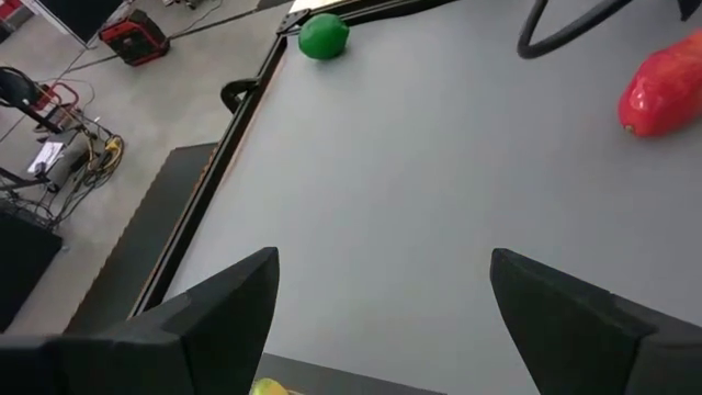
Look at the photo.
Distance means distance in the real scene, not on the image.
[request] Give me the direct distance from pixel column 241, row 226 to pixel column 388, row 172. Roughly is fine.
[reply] 205 mm
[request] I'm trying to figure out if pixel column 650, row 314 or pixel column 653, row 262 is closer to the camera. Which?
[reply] pixel column 650, row 314
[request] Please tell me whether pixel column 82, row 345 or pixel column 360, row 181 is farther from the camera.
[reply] pixel column 360, row 181
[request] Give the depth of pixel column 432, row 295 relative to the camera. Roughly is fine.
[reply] 321 mm
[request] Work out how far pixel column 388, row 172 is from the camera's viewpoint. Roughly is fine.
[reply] 419 mm
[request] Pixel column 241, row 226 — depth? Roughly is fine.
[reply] 466 mm
